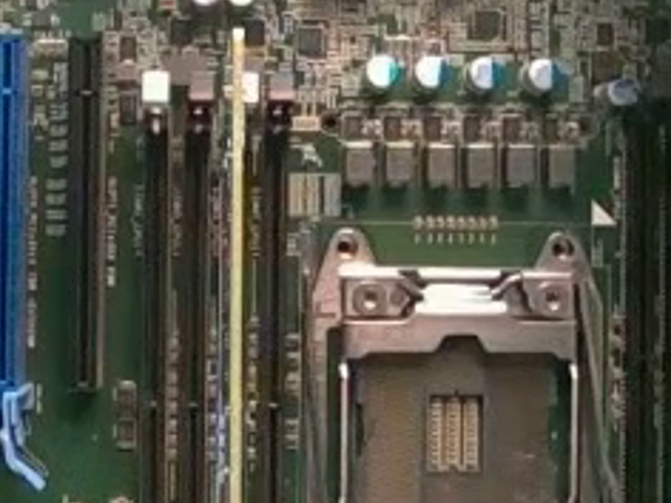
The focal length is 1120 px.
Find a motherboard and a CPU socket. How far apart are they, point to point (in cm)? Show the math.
Motherboard: pixel (83, 254), depth ≈ 28.8 cm
CPU socket: pixel (456, 444), depth ≈ 28.9 cm
Gap in the image plane ≈ 10.8 cm
Depth gap = 28.9 − 28.8 = 0.1 cm
Total distance = √(gap in the image plane² + depth gap²) = √(10.8² + 0.1²) = 10.8 cm
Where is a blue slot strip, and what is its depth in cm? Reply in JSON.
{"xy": [7, 402], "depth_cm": 28.0}
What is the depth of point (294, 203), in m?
0.292
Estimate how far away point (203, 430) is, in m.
0.289
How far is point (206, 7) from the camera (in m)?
0.288
